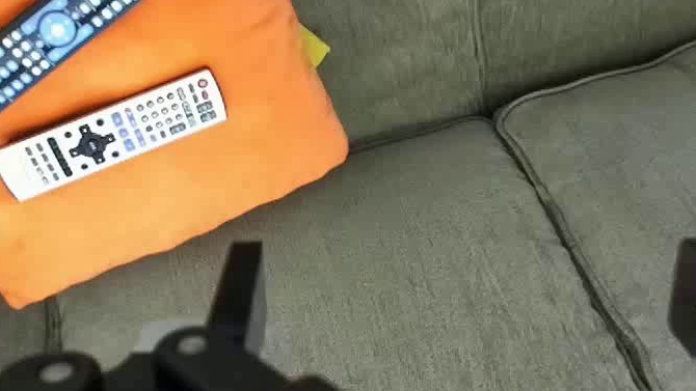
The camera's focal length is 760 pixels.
Of pixel x=429, y=158 and pixel x=236, y=168, the more remote from the camera is pixel x=429, y=158.
The camera sees the orange pillow at x=243, y=154 at a depth of 0.71m.
The camera is separated from the grey remote controller at x=108, y=134 by 0.64m.
Judging by eye, the black remote controller at x=49, y=27 is 0.58m from the camera.
The vector from the grey remote controller at x=108, y=134 to pixel x=429, y=158 has a length of 0.42m.
The straight-line distance between the black remote controller at x=49, y=27 and the orange pillow at x=243, y=154 is 0.21m.
